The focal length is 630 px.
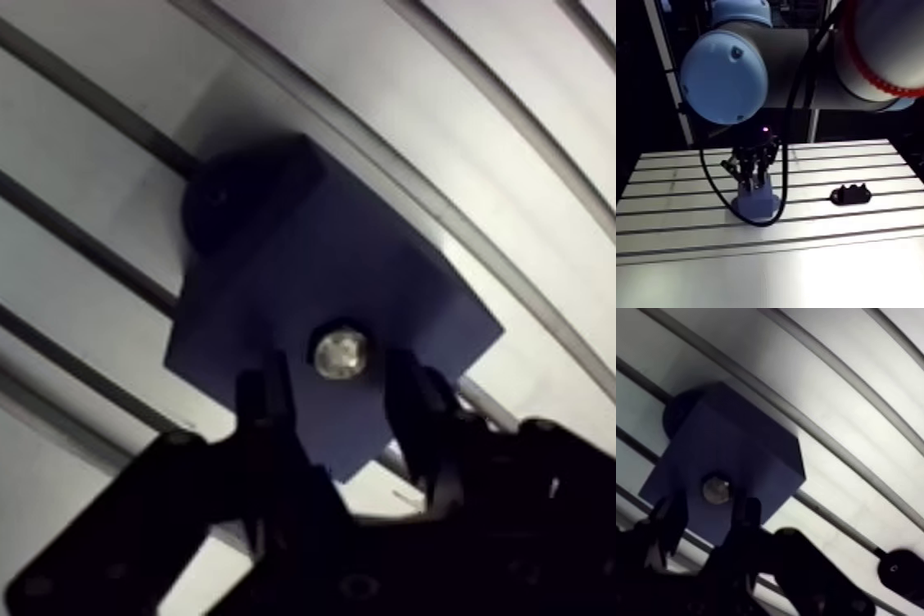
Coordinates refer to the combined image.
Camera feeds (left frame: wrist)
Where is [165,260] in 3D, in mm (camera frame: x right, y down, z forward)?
(-55, -19, 242)

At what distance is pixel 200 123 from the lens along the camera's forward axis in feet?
0.72

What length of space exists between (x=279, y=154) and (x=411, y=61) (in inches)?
2.42

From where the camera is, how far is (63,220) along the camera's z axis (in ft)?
0.78

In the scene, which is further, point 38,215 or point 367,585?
point 38,215

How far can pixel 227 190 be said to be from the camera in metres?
0.22

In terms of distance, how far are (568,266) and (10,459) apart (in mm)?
266

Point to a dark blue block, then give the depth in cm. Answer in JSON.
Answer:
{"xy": [258, 279], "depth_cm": 17.5}

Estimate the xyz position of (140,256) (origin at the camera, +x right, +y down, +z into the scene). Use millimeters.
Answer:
(-65, -20, 240)

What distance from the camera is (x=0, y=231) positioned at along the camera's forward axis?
229mm

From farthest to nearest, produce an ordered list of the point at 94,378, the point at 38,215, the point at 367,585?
the point at 94,378 > the point at 38,215 > the point at 367,585

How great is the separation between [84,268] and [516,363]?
0.19 meters

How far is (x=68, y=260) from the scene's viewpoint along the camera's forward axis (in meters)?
0.24

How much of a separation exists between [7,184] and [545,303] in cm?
23.7

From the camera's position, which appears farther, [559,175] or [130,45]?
[559,175]

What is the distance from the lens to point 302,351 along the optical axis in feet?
0.60

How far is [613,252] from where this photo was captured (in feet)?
0.85

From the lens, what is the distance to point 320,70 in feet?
0.71
